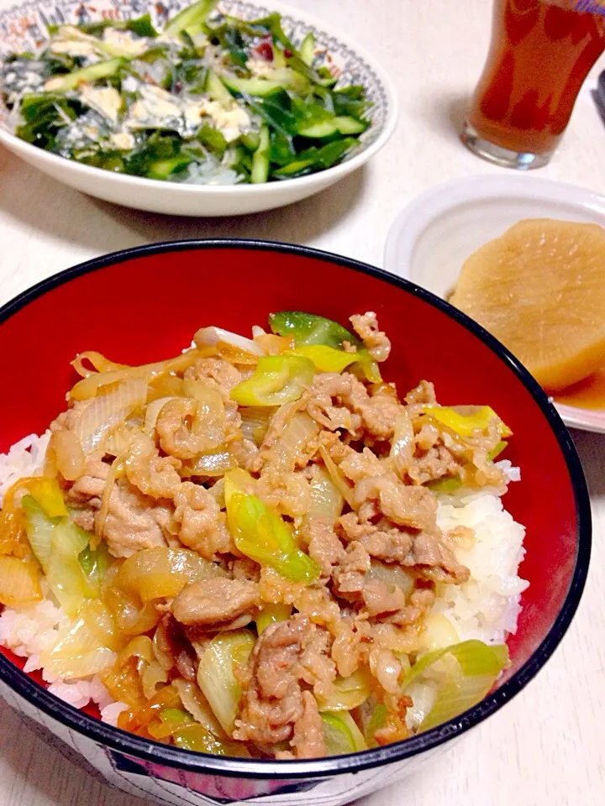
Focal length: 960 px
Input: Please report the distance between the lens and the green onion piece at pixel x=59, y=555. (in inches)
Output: 9.4 in, roughly.
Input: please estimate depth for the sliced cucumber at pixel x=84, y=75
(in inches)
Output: 15.4 in.
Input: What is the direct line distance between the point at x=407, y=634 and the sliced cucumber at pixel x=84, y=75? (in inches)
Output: I get 10.7 in.
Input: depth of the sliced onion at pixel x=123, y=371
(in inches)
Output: I'd say 10.7 in.
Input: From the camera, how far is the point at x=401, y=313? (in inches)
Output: Roughly 11.1 in.
